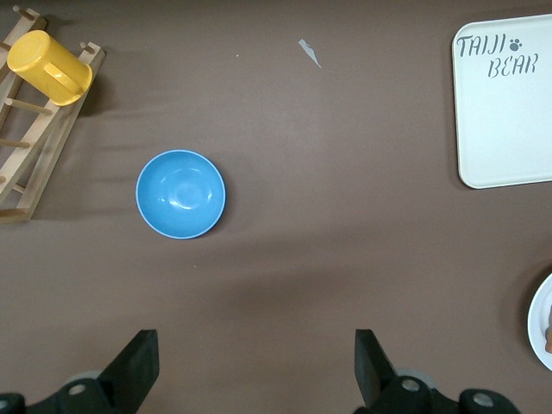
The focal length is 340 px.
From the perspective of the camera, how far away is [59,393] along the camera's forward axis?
0.335ft

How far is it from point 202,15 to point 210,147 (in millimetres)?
207

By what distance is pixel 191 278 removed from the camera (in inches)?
22.24

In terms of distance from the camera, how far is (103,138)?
539mm

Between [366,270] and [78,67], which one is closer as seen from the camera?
[78,67]

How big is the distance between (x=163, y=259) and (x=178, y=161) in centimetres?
16.8

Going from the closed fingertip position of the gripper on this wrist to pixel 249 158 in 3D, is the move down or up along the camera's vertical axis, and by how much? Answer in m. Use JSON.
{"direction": "up", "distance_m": 0.148}

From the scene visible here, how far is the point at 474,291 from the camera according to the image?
0.577m

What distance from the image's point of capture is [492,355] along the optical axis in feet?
1.934

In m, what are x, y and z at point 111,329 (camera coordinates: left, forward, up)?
(0.288, 0.571, -0.205)

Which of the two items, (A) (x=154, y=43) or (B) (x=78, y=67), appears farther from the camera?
(A) (x=154, y=43)

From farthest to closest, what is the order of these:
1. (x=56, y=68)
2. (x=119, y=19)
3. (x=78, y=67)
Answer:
(x=119, y=19) → (x=78, y=67) → (x=56, y=68)

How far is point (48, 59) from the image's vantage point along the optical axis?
421 mm

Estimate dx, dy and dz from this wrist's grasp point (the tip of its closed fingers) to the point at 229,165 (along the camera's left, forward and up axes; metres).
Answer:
(0.070, 0.383, 0.137)

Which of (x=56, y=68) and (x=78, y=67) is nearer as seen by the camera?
(x=56, y=68)

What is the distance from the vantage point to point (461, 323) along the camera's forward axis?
582 mm

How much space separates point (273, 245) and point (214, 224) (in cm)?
10.8

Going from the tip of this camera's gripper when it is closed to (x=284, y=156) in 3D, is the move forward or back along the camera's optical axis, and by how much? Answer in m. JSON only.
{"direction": "forward", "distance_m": 0.383}

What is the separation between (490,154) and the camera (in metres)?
0.552

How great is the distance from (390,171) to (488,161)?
0.166 meters

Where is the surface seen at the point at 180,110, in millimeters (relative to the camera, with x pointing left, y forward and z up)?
(158, 537, 161)

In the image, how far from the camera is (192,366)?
0.580 m

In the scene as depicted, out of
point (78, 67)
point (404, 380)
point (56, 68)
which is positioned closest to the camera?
point (404, 380)

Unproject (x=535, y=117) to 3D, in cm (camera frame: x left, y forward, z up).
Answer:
(-42.4, 54.7, 15.4)

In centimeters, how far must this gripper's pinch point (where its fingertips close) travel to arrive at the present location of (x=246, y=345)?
45.0

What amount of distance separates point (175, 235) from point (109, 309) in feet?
0.622
